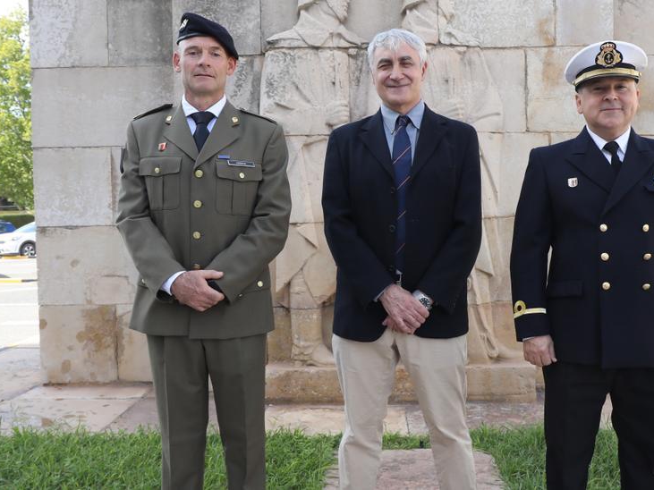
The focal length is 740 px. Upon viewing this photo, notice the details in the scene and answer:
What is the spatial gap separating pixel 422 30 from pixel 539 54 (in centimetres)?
87

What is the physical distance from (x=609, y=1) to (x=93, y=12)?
3784 millimetres

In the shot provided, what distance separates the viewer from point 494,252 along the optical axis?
16.2ft

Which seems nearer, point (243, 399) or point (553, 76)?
point (243, 399)

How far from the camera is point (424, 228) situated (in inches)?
107

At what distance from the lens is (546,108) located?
16.9 feet

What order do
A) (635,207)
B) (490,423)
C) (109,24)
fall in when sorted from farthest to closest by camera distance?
(109,24) → (490,423) → (635,207)

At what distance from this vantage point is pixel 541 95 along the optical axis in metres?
5.15

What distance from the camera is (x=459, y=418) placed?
2725 mm

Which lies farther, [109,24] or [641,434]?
[109,24]

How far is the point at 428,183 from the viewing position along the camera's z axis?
2729 mm

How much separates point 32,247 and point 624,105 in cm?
2520

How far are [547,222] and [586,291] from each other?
297 mm

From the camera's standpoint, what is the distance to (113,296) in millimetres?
5777

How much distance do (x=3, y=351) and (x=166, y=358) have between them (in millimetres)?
5243

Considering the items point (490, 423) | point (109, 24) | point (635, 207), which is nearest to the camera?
point (635, 207)

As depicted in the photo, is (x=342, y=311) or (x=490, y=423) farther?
(x=490, y=423)

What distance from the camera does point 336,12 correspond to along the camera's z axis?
506 centimetres

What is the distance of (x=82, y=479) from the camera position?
3512 millimetres

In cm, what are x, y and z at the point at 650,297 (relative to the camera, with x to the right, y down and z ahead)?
(112, 18, 247)

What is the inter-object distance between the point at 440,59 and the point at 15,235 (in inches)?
901

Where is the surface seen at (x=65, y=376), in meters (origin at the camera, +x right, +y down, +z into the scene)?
(-1.98, 1.01, 5.81)

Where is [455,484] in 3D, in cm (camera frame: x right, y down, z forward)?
(48, 90, 273)
